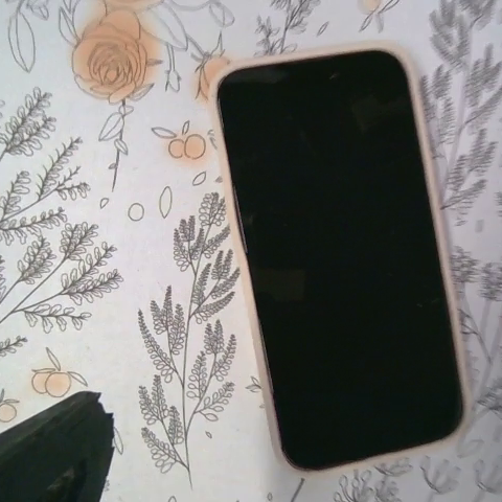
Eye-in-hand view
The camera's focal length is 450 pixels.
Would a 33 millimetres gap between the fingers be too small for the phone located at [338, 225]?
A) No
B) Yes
B
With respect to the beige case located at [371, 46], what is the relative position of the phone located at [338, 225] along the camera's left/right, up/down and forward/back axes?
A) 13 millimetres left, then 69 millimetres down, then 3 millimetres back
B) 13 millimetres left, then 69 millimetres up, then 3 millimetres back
A
